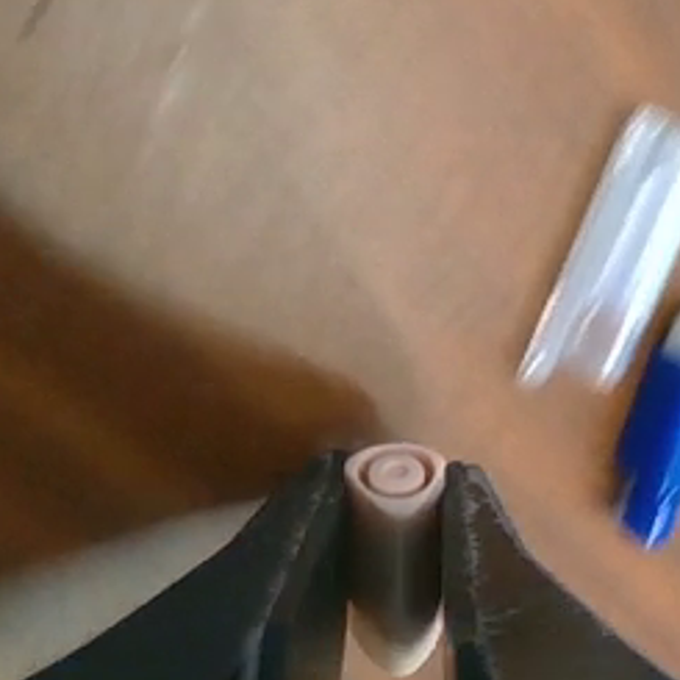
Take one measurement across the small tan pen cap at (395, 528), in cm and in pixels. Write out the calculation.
True size ≈ 3.1 cm
Edges: (395, 442), (395, 675)
Size in pixels = 675 - 442 = 233 px
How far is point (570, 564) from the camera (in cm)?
18.7
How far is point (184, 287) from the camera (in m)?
0.13
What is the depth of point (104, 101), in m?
0.12
